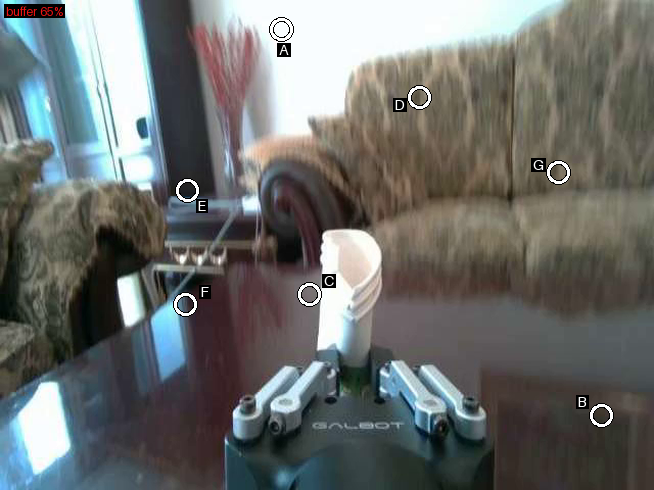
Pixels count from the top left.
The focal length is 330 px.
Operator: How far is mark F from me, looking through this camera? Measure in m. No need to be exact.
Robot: about 0.6 m
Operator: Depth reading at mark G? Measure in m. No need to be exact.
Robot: about 1.3 m
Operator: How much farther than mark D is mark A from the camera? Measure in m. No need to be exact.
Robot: about 0.6 m
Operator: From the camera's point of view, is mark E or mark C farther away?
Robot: mark E
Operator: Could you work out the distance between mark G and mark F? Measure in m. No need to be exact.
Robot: about 1.4 m
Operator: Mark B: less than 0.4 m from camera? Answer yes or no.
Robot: yes
